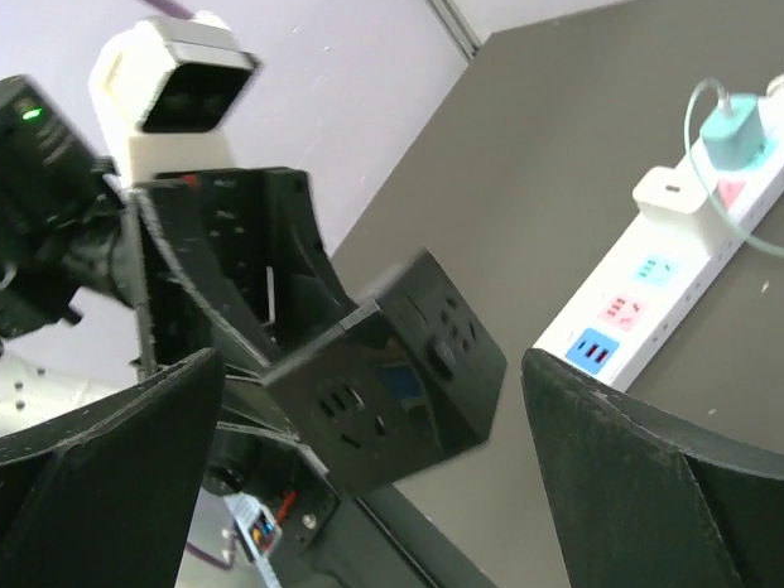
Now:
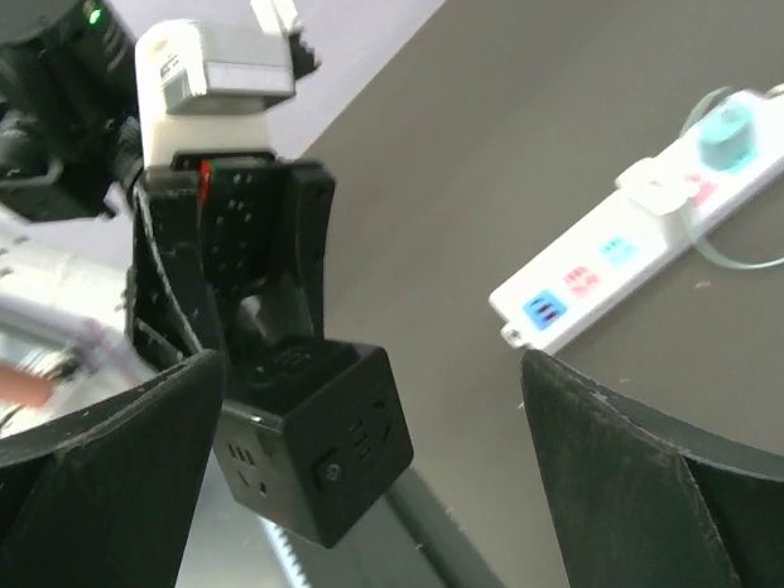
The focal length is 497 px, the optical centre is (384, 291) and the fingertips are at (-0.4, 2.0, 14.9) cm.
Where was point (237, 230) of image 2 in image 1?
[232, 248]
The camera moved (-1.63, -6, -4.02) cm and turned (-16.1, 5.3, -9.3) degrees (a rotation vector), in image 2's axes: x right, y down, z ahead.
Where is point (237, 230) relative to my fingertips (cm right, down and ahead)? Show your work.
In image 1: (232, 248)
Lens distortion: small
Without the rotation = (232, 248) rotated by (16.1, -5.3, 9.3) degrees = (188, 64)
Disparity in y = 64 - 230 = -166 px
Pixels from centre = 64 - 291 = -227 px
Depth = (focal length × move down - pixels from centre × move ahead) / disparity = (497 × (-6) - (-227) × (-4.02)) / (-166) = (-2982 - 912.54) / (-166) = -3894.54 / (-166) = 23.5 cm
Right of the camera = (x - centre x) × depth / focal length = (237 - 384) × 23.5 / 497 = -7.0 cm
Down from the camera = (y - centre y) × depth / focal length = (230 - 291) × 23.5 / 497 = -2.9 cm
Offset = (right, down, depth) - fingertips = (-7.0, -2.9, 23.5) - (-0.4, 2.0, 14.9) = (-6.6, -4.9, 8.6) cm
Would the fingertips close on that exact spot? no
